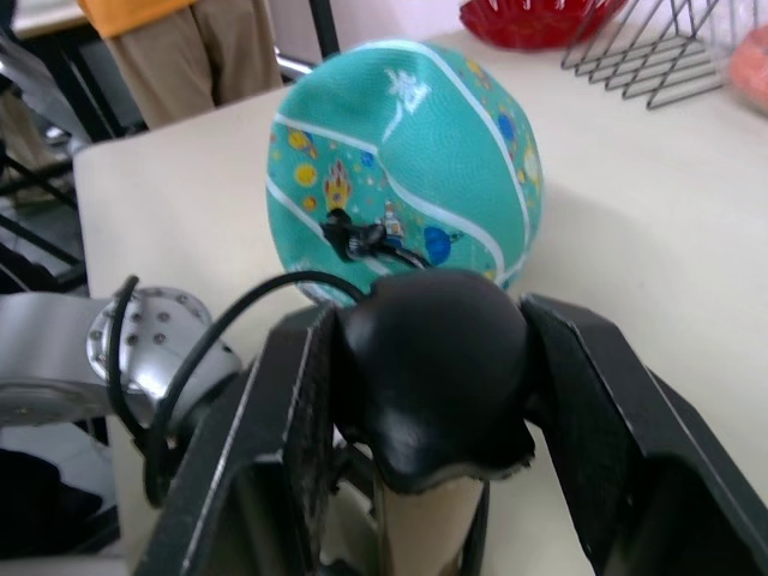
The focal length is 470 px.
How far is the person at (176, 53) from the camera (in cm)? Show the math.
Actual span ~ 35.4 cm
Opposite edges: (116, 64), (272, 36)
Span in the image = sqrt((272 - 116)**2 + (64 - 36)**2) = 158 px
Depth = focal length * actual span / span in the image = 470 * 35.4 / 158 = 105.3 cm
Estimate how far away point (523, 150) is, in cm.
24.0
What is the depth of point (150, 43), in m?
0.972
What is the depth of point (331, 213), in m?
0.258
